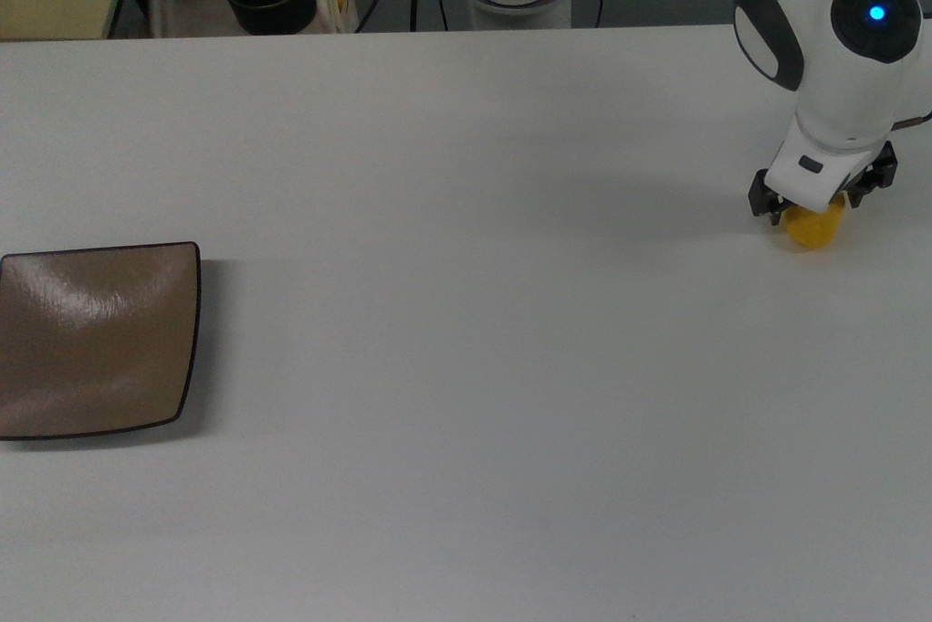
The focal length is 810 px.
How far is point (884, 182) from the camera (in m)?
0.888
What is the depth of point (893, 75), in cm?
63.7
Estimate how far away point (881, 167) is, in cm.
85.3
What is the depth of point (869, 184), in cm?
89.7
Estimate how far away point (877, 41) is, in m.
0.618
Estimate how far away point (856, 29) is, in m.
0.619
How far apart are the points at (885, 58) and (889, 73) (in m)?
0.015
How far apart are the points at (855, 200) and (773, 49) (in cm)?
29.6
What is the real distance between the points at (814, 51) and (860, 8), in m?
0.046
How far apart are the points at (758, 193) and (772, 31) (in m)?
0.224
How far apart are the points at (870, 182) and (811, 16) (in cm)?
29.6
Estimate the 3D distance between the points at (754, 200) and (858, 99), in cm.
25.4
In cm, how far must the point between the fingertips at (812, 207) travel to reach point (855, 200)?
4.8
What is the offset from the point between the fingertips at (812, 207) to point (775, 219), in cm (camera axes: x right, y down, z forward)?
-4.7, 1.6, -1.5
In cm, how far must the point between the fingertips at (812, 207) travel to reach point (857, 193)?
5.4
